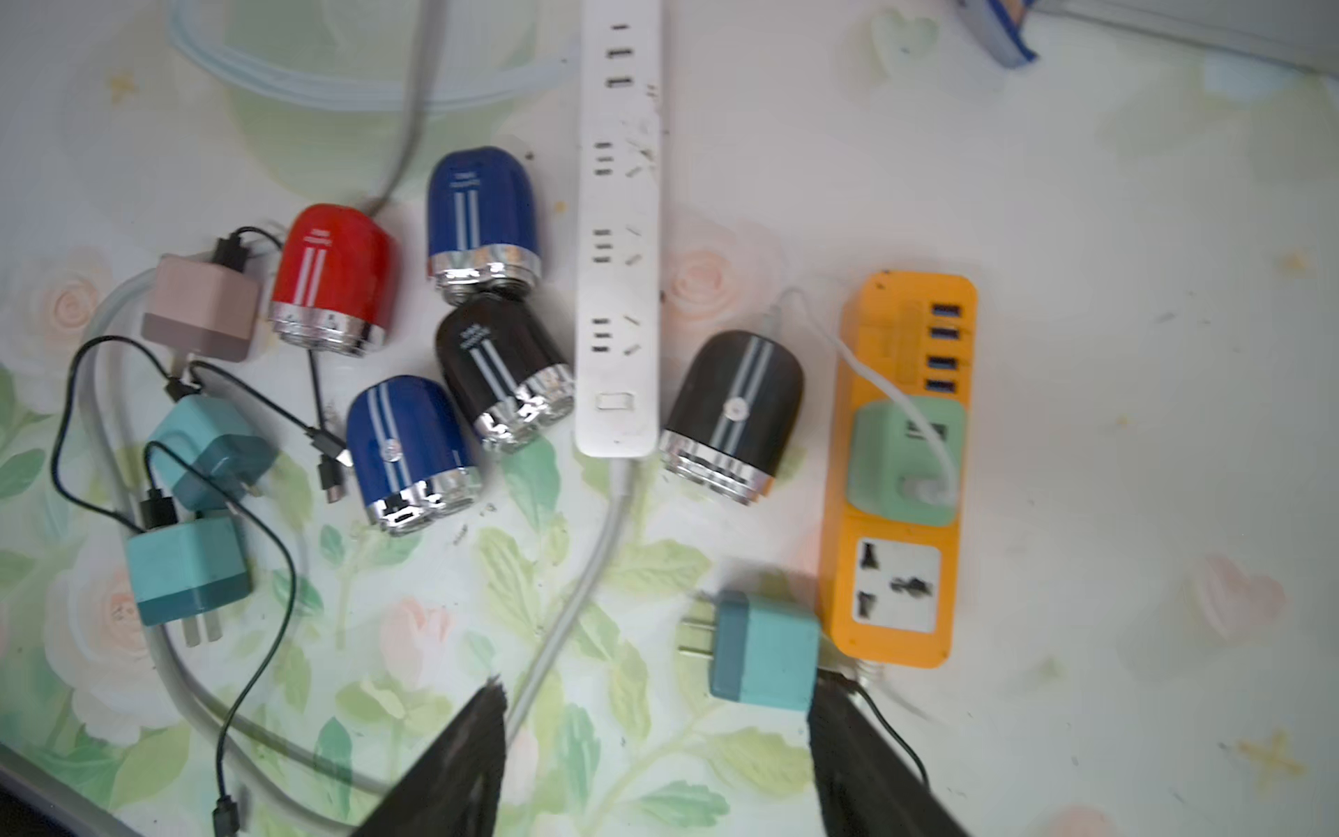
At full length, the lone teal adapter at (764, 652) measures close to 6.8 centimetres.
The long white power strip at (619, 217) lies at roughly 22.7 centimetres from the camera.
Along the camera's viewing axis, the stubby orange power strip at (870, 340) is 20.7 centimetres out.
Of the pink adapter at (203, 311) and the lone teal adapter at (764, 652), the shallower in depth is the lone teal adapter.
